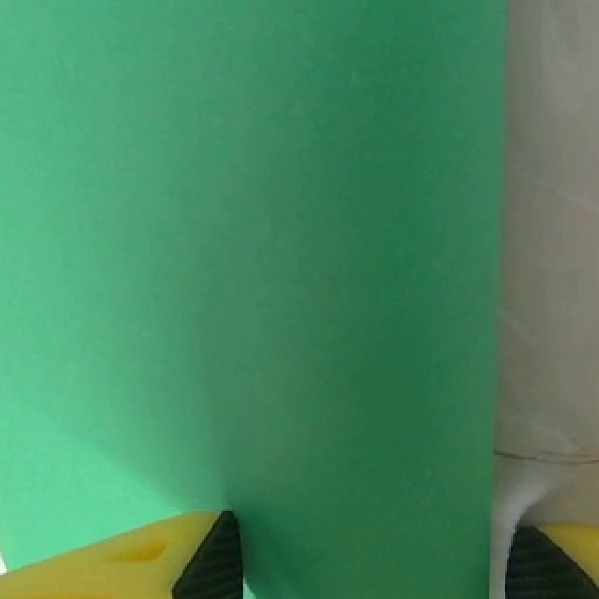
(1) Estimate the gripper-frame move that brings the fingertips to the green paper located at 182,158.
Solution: In the tool frame, the offset from the fingertips to the green paper located at 182,158 is 2.3 centimeters to the left, 4.8 centimeters up and 1.0 centimeters forward.
